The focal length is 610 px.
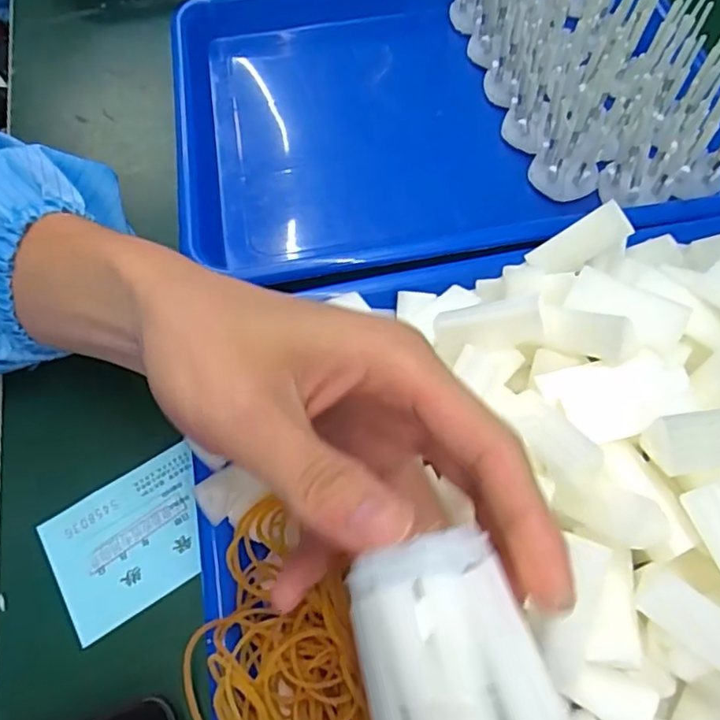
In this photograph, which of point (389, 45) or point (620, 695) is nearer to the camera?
point (620, 695)

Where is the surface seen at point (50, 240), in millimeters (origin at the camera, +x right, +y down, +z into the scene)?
(-131, -51, 251)

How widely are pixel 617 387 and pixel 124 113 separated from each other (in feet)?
1.657

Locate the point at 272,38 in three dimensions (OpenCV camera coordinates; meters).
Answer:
(-0.065, -0.238, 0.437)

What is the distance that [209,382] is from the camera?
177 mm

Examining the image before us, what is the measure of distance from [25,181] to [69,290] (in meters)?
0.078

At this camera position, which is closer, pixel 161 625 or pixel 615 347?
pixel 615 347

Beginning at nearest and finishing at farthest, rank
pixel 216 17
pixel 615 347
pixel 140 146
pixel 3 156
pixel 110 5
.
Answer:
pixel 615 347, pixel 3 156, pixel 216 17, pixel 110 5, pixel 140 146

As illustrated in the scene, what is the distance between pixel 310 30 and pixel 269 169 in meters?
0.140

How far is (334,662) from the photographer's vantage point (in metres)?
0.222

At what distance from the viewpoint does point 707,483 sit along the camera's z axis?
0.705ft

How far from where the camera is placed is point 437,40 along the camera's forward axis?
0.432 metres

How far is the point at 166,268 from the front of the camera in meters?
0.216

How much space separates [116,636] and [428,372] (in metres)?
0.255

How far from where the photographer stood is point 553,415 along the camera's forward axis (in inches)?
9.11

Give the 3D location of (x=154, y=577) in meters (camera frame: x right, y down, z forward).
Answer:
(-0.091, 0.096, 0.272)

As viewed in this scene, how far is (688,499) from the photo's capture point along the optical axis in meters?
0.215

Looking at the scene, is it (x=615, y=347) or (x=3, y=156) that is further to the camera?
(x=3, y=156)

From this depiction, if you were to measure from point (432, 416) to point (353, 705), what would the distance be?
107 millimetres

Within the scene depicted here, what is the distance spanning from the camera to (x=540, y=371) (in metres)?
0.257

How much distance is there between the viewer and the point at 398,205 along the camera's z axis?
14.95 inches

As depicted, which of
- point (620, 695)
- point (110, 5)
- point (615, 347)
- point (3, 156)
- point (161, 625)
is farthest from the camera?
point (110, 5)

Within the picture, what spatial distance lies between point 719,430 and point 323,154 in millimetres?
275
